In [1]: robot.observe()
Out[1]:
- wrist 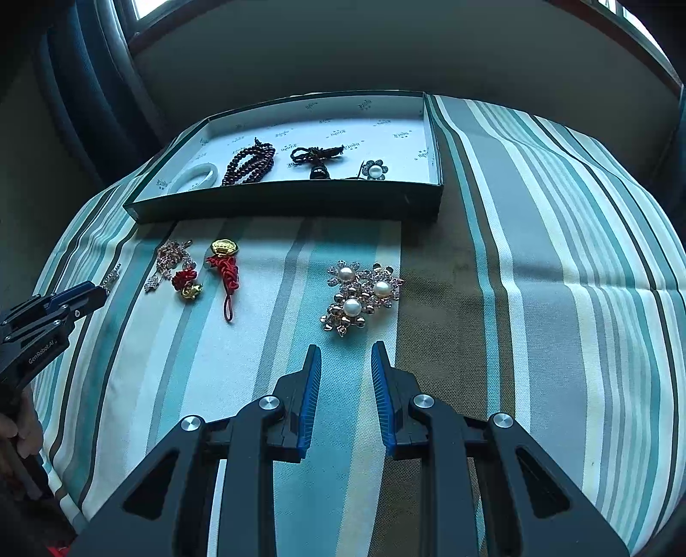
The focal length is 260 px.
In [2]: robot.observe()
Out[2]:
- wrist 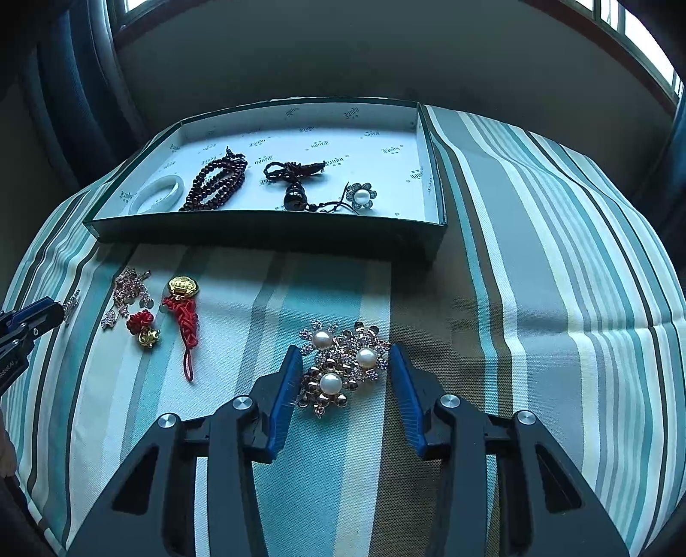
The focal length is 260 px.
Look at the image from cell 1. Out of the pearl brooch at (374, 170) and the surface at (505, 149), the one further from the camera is the surface at (505, 149).
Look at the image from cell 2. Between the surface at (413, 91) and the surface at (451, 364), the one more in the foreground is the surface at (451, 364).
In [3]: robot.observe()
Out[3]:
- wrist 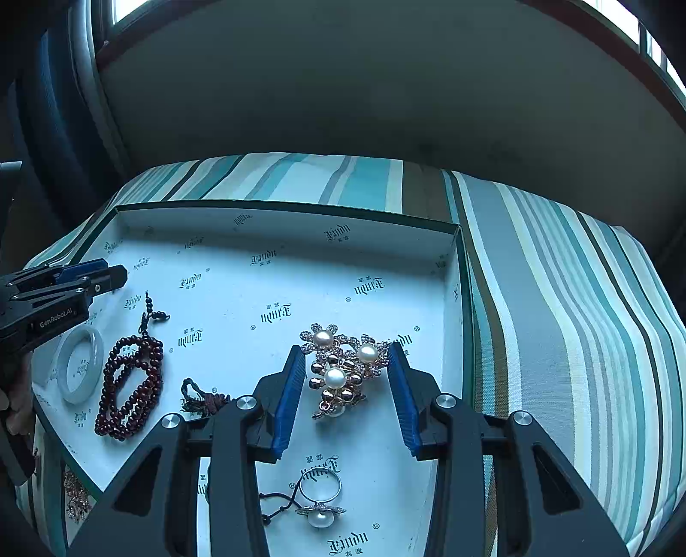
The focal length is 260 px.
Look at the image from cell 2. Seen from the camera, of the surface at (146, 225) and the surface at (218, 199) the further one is the surface at (218, 199).
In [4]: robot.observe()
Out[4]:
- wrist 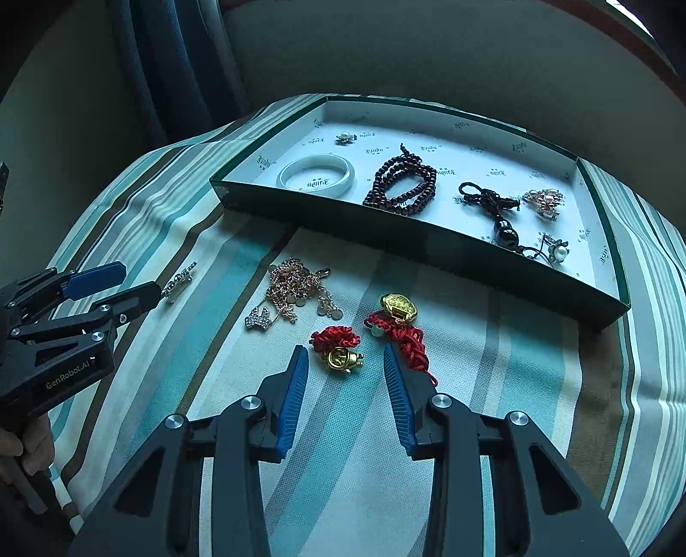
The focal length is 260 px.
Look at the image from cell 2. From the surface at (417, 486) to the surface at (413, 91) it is 756 mm.
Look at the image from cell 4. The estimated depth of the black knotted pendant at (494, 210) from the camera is 177 mm.
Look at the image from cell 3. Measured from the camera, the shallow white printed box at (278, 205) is 168 mm away.
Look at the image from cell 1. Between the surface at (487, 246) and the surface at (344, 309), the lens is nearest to the surface at (344, 309).
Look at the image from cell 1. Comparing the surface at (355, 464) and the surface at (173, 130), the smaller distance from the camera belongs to the surface at (355, 464).
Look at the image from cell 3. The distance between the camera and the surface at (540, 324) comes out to 145 mm.
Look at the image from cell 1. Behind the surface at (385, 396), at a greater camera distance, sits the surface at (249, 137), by 228 mm.
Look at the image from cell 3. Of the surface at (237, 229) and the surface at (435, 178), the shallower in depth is the surface at (237, 229).
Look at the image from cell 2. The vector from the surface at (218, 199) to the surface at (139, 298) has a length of 101 mm.
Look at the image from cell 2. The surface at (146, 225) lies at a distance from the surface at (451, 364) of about 227 mm.
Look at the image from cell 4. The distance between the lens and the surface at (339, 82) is 602 mm.
